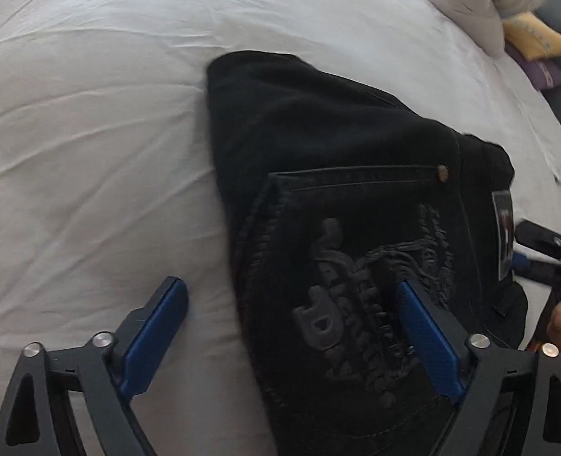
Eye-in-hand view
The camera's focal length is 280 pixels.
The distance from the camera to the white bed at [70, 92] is 11 centimetres.
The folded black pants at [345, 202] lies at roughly 11 centimetres from the camera.
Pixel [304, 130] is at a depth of 12 centimetres.
